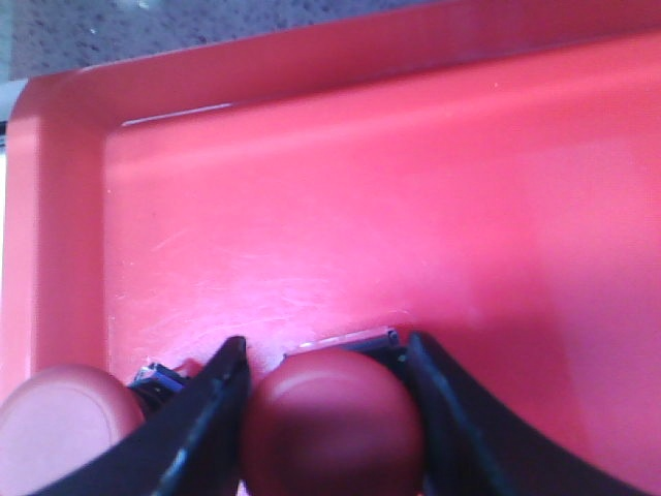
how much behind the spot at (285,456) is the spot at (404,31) 10.5 centimetres
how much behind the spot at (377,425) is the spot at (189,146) 13.4 centimetres
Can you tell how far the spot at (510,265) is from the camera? 19.8 centimetres
